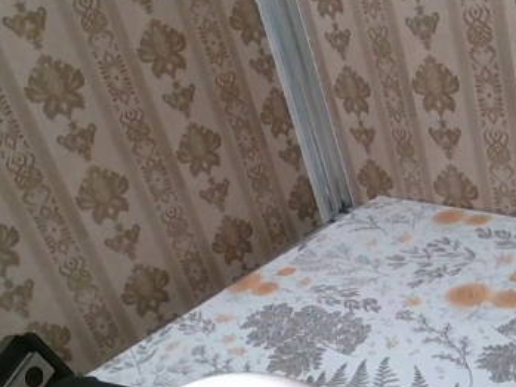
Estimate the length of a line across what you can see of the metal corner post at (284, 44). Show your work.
Physical span ≈ 5.4 cm
Edge pixels: (270, 49), (307, 38)
Span in the image = √((307 - 270)² + (49 - 38)²) = 39 px
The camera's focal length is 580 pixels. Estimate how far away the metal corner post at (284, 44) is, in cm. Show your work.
Distance = focal length · physical span / span in the image = 580 · 5.4 / 39 = 80.3 cm
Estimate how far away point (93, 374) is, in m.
0.63
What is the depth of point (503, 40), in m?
0.59
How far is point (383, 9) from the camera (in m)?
0.69
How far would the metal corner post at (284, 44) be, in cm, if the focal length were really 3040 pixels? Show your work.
Distance = focal length · physical span / span in the image = 3040 · 5.4 / 39 = 420.9 cm
